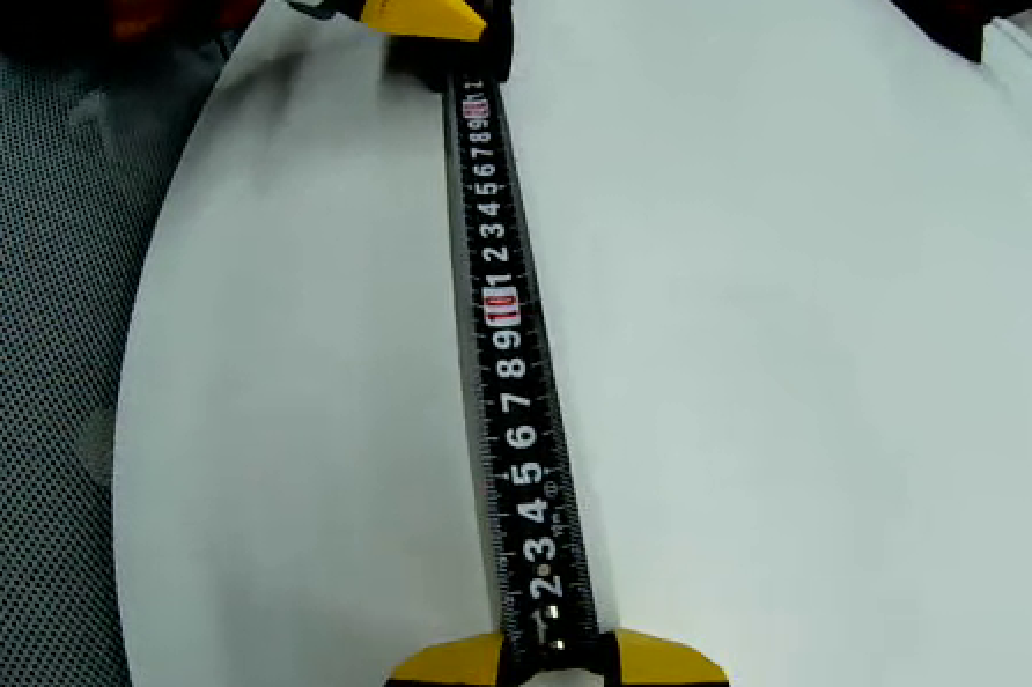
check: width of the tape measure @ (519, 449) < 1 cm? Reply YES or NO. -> NO
